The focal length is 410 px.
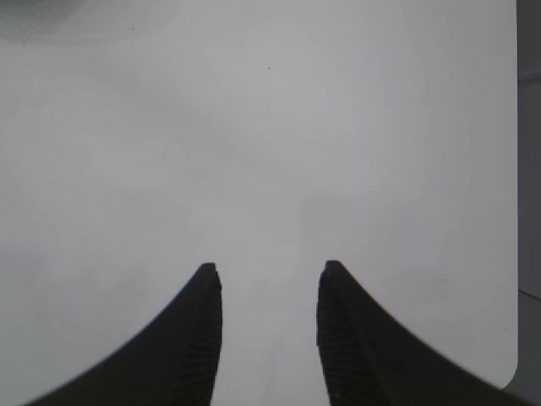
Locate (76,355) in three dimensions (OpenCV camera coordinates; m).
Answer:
(-0.143, 0.123, 0.306)

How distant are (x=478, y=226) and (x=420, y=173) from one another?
7.7 centimetres

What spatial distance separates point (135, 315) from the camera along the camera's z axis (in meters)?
0.31

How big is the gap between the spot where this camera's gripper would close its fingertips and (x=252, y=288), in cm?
21.8

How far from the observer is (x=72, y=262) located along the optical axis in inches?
11.76

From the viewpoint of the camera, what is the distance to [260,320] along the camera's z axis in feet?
1.10

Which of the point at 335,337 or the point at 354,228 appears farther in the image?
the point at 354,228

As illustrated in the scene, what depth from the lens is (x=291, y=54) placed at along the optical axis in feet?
1.05

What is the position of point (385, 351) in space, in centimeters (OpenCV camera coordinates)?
(2.0, 2.9, 7.4)

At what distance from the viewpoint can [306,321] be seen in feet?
1.14

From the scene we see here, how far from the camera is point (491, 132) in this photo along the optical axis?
36.7cm

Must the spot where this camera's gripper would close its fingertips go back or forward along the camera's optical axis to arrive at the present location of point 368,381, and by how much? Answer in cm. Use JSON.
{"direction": "back", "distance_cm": 5.1}

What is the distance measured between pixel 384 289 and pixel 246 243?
129 mm

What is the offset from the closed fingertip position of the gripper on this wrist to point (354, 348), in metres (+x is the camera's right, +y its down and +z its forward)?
(0.017, 0.006, -0.040)

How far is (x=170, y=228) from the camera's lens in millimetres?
312

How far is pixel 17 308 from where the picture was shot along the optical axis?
293 millimetres

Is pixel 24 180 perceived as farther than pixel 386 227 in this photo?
No

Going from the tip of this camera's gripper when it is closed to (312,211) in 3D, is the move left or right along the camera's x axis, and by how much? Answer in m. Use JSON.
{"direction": "right", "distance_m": 0.034}

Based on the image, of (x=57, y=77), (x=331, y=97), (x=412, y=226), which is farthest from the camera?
(x=412, y=226)

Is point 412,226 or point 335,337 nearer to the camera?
point 335,337

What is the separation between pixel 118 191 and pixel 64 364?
132mm

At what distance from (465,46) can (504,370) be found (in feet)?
0.99

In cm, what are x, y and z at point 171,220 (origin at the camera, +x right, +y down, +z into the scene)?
(-7.6, 2.5, 31.2)

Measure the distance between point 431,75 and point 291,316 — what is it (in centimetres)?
23.1

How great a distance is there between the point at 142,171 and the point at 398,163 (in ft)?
0.68

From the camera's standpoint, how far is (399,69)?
1.118 feet

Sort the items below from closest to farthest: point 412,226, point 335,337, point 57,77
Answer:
point 335,337 → point 57,77 → point 412,226
